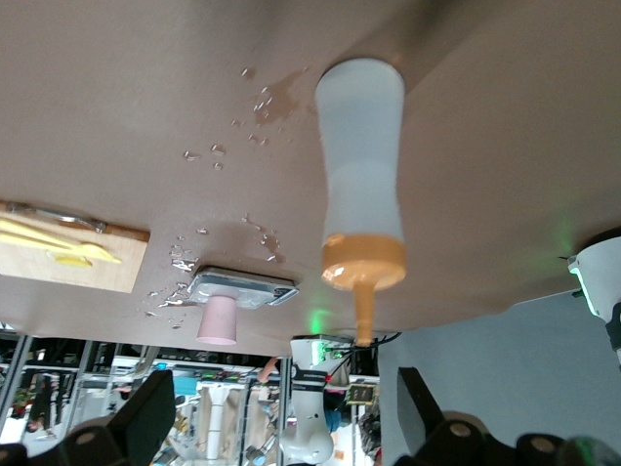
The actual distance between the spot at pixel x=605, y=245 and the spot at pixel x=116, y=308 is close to 112.3 centimeters.
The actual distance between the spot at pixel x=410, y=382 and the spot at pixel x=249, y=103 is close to 26.6 centimeters.
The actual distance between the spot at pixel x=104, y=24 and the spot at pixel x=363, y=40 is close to 17.9 centimeters.
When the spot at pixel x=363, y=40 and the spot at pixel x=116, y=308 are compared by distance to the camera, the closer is the spot at pixel x=363, y=40.
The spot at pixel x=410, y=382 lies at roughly 13.3 centimeters from the camera.
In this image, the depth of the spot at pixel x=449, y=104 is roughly 31.5 centimeters.
